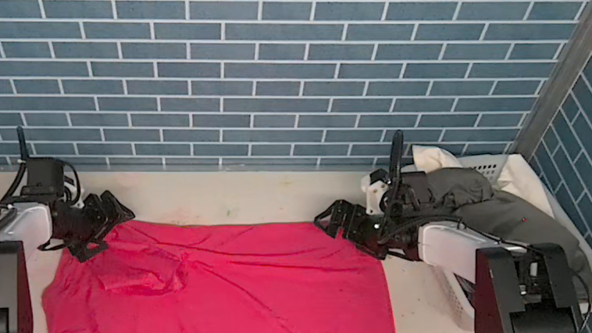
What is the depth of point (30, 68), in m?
1.075
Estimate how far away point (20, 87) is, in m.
1.111
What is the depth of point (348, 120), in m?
1.172
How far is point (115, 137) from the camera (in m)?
1.214
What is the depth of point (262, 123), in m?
1.180
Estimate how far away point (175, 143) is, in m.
1.219
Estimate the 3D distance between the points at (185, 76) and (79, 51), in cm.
19.9
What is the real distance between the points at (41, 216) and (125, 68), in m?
0.396
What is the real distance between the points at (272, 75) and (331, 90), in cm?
12.1
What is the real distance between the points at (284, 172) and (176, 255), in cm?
32.1
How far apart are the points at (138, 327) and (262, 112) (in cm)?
48.7
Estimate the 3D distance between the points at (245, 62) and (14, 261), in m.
0.627
